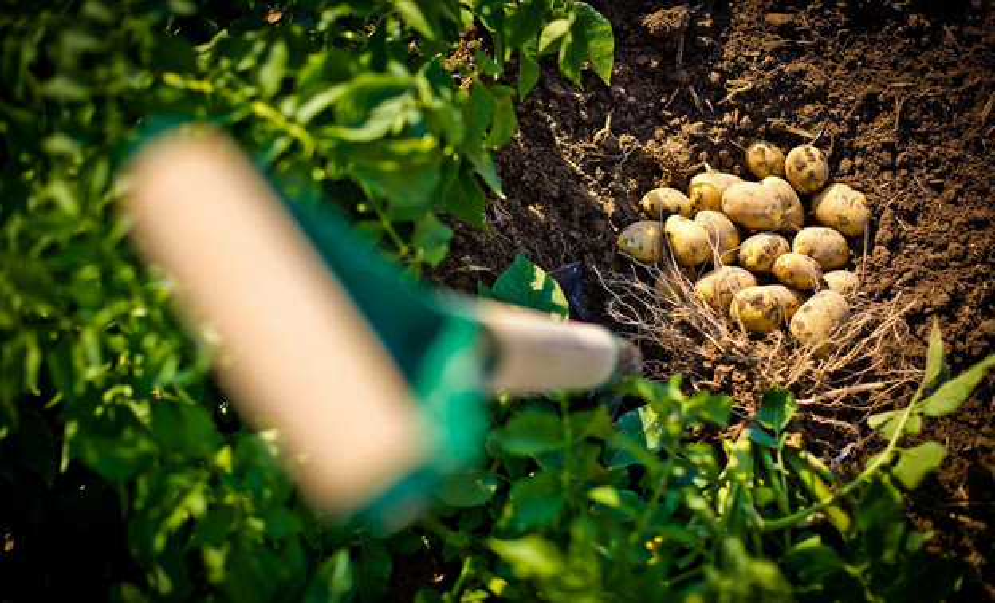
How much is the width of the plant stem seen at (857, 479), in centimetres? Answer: Around 0.9 centimetres.
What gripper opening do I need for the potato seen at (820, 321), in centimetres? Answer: Around 5.1 centimetres.
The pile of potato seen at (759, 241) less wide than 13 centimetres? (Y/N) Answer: N.
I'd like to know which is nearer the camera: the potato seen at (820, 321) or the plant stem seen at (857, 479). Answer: The plant stem.
